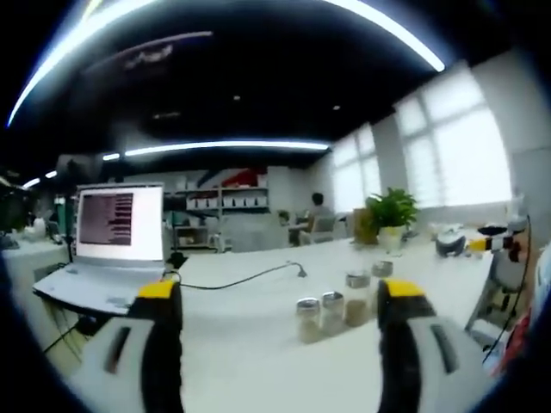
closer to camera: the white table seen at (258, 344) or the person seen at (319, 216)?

white table

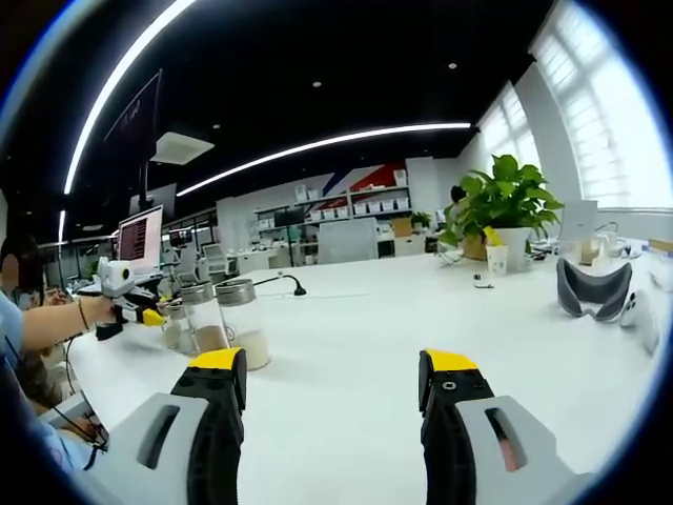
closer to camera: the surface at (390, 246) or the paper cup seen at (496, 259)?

paper cup seen at (496, 259)

